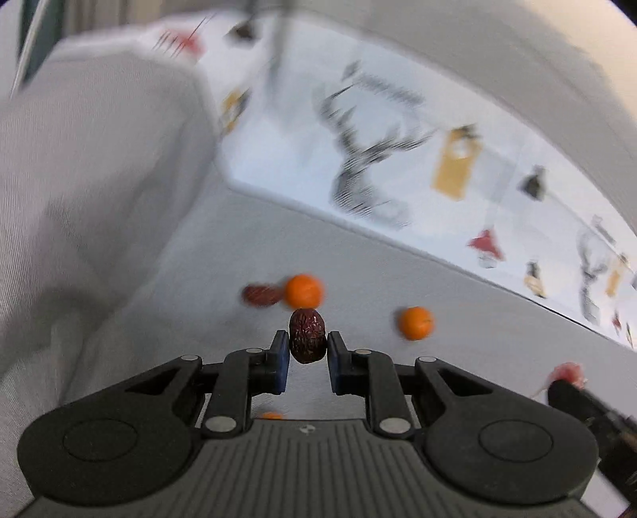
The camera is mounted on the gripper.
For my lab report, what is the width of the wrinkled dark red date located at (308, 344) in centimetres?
1.7 cm
